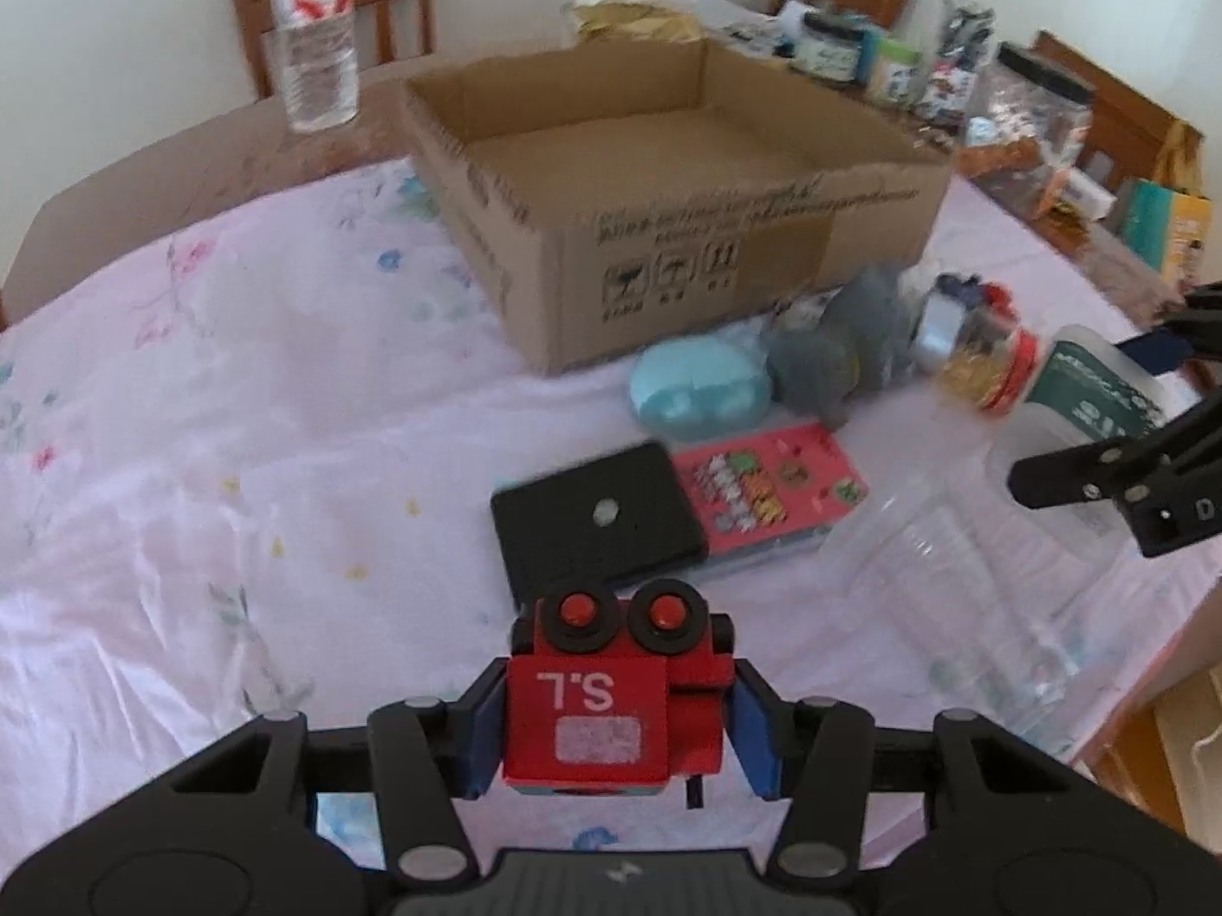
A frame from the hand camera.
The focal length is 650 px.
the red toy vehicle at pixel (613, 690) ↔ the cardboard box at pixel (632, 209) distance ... 17 cm.
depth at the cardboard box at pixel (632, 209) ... 22 cm.
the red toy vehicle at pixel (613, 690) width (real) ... 5 cm.
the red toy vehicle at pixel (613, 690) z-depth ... 13 cm.
